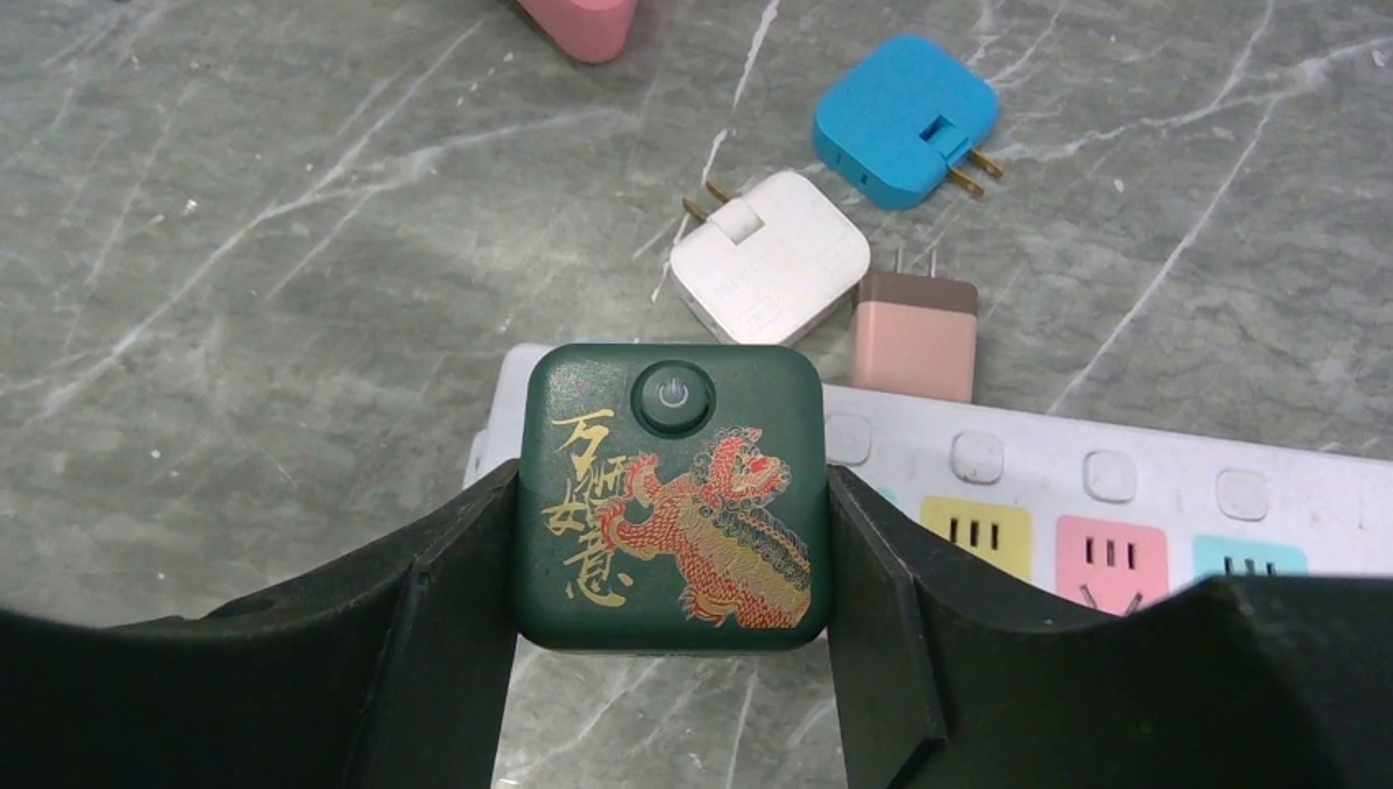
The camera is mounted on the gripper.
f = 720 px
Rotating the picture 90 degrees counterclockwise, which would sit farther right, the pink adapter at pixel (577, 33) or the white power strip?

The white power strip

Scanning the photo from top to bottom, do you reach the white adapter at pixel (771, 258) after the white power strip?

No

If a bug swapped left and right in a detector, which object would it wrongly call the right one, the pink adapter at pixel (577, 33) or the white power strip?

The pink adapter

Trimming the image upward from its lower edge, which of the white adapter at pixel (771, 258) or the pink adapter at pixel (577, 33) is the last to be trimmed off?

The pink adapter

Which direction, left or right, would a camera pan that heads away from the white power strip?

Left

